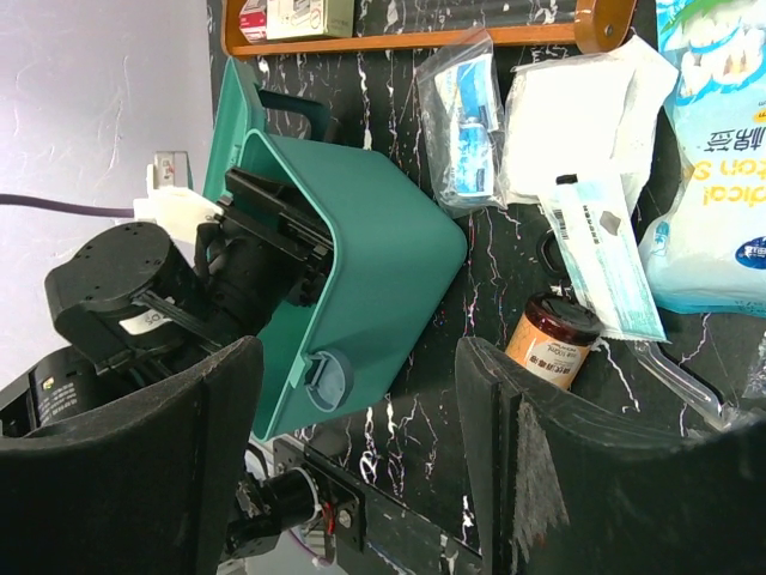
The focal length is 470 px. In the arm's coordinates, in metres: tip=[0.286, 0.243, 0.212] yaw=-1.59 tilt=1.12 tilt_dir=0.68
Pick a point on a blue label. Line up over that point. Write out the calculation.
Blue label: at (746, 256)
Where the gripper would land: (618, 301)
Error right in the image ≈ 0.061 m
Error up in the image ≈ 0.026 m
Image right, in the arm's axes = (cos(yaw), sin(yaw)) = (cos(-1.59), sin(-1.59)) = (-0.019, -1.000)
Image up, in the arm's axes = (-sin(yaw), cos(yaw)) = (1.000, -0.019)
Move = error right × image right + error up × image up = 0.061 × (-0.019, -1.000) + 0.026 × (1.000, -0.019) = (0.025, -0.061) m
New position = tip + move = (0.286, 0.243) + (0.025, -0.061) = (0.311, 0.182) m
Length of the move = √(0.025² + (-0.061)²) = 0.066 m
Lined up before moving (within 0.02 m)? 0.066 ≥ 0.02, so no
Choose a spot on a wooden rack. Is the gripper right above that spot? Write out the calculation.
Wooden rack: at (600, 29)
Where the gripper would land: (618, 301)
Error right in the image ≈ -0.011 m
Error up in the image ≈ 0.141 m
Image right, in the arm's axes = (cos(yaw), sin(yaw)) = (cos(-1.59), sin(-1.59)) = (-0.019, -1.000)
Image up, in the arm's axes = (-sin(yaw), cos(yaw)) = (1.000, -0.019)
Move = error right × image right + error up × image up = -0.011 × (-0.019, -1.000) + 0.141 × (1.000, -0.019) = (0.141, 0.008) m
New position = tip + move = (0.286, 0.243) + (0.141, 0.008) = (0.427, 0.251) m
Length of the move = √(0.141² + 0.008²) = 0.141 m
Lined up (within 0.02 m)? 0.141 ≥ 0.02, so no
